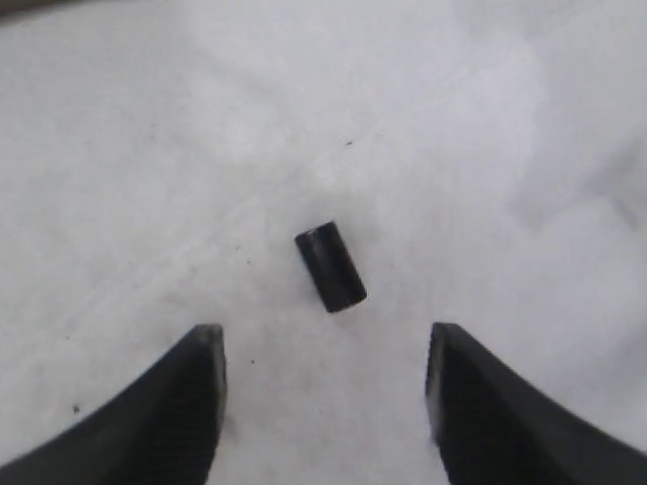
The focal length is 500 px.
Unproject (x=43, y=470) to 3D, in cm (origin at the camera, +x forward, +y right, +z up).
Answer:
(6.2, -3.5, -3.1)

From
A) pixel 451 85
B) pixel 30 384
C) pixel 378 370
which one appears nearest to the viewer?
pixel 30 384

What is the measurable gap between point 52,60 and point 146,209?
7.0cm

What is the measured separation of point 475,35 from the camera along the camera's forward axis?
295mm

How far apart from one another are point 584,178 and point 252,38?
0.21 m

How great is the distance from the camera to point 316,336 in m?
0.22

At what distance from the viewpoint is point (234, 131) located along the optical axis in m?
0.22

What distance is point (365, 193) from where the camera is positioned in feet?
0.80

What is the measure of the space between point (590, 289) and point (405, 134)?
14.0cm

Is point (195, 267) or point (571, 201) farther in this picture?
point (571, 201)

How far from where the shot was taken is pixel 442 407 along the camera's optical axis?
0.11 m

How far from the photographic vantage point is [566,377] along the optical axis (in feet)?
0.87

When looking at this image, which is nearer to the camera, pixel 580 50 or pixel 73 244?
pixel 73 244

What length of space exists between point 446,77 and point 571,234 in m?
0.12

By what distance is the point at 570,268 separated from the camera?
11.17 inches

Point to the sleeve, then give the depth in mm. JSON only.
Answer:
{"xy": [331, 267], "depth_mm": 215}

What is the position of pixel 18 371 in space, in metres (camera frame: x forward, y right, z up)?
(0.172, -0.104, -0.051)

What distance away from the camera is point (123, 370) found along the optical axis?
0.18 metres
